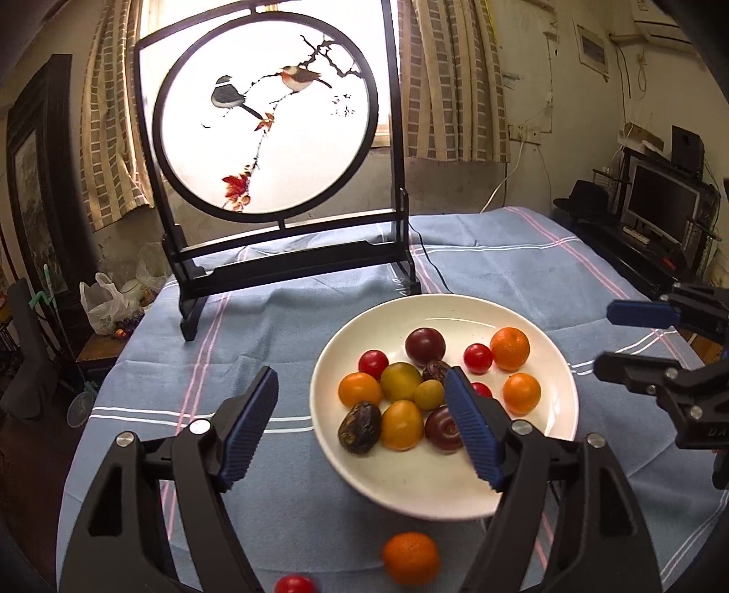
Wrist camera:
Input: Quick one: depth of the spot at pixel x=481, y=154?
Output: 83.1cm.
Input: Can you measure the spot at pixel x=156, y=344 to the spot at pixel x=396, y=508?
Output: 38.5cm.
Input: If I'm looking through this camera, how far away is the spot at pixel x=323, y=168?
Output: 34.2cm.
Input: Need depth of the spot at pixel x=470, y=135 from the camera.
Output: 79.2cm.
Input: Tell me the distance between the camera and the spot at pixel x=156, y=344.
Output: 33.4cm.
